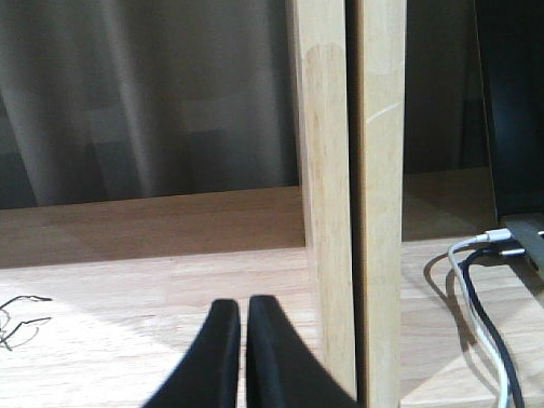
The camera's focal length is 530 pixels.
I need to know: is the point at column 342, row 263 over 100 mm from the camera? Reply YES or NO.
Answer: YES.
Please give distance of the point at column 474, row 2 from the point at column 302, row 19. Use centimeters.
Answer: The distance is about 29.5 cm.
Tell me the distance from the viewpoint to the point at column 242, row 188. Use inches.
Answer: About 25.9 in from the camera.
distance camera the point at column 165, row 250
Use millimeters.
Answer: Its depth is about 478 mm.
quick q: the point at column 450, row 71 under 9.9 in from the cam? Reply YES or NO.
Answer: NO.
